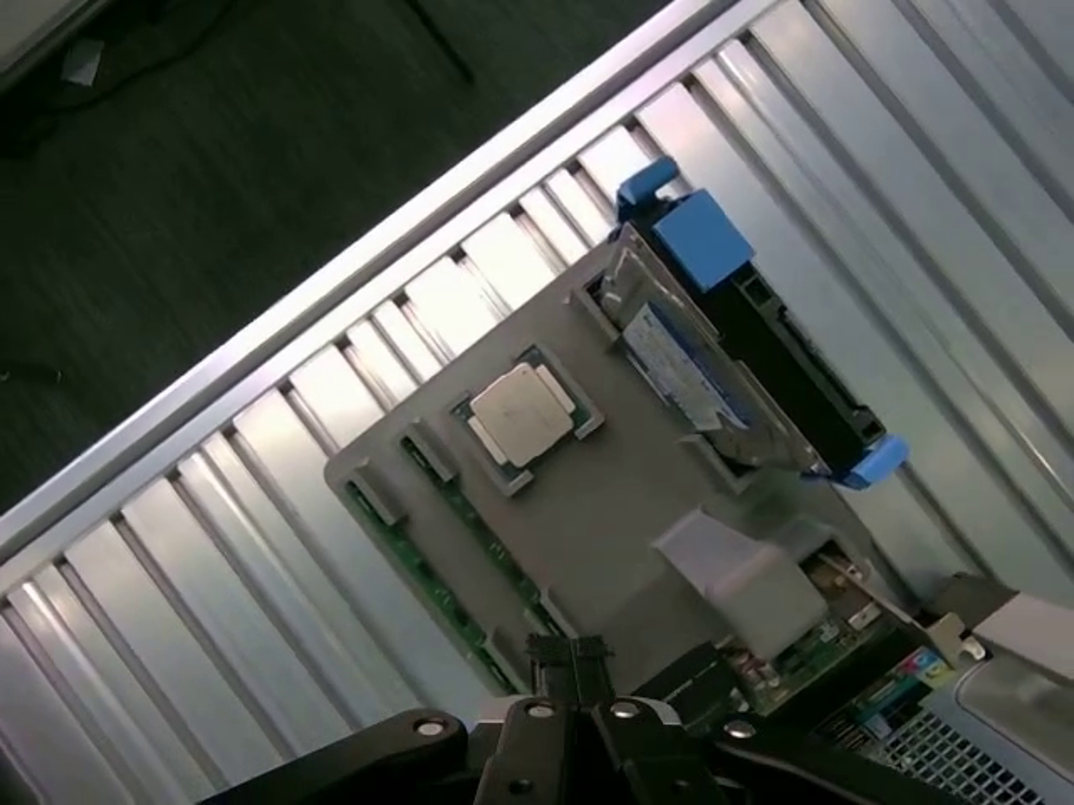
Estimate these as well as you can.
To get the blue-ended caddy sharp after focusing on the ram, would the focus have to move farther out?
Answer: no
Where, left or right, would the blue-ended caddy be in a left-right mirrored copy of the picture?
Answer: left
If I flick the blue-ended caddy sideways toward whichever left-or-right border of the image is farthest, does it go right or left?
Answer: left
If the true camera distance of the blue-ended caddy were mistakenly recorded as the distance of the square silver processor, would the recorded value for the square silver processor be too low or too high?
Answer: too low
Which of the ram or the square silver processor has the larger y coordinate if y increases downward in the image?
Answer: the ram
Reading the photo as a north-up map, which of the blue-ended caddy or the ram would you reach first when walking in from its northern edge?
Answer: the blue-ended caddy
